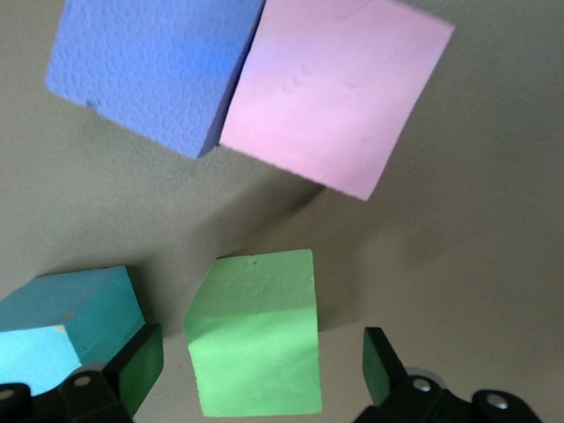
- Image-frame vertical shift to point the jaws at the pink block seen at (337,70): up
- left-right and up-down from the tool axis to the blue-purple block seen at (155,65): left: 3 centimetres and up: 12 centimetres
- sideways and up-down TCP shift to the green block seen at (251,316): left: 0 centimetres and up: 2 centimetres
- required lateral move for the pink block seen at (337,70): right
